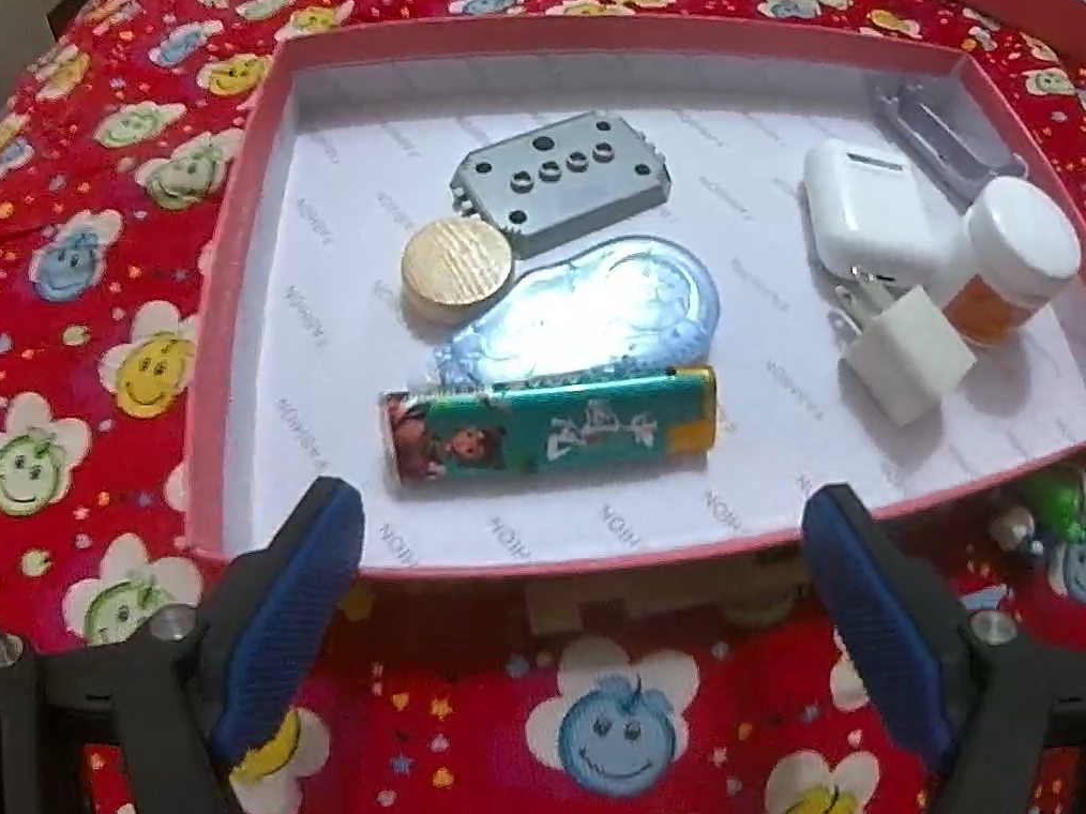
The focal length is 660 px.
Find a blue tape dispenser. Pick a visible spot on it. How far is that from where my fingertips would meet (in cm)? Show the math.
Where the fingertips would meet: pixel (577, 484), depth ≈ 13.1 cm
Blue tape dispenser: pixel (597, 311), depth ≈ 17.4 cm
Forward = object depth − fingertip depth = 17.4 − 13.1 = 4.3 cm
Right of the fingertips ≈ 0.5 cm
Down from the fingertips ≈ -3.5 cm
Distance = √(forward² + right² + down²) = √(4.3² + 0.5² + (-3.5)²) = 5.6 cm
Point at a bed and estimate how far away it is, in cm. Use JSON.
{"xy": [500, 760], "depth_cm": 12.1}
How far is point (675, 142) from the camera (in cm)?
22.5
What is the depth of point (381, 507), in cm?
14.9
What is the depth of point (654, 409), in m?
0.152
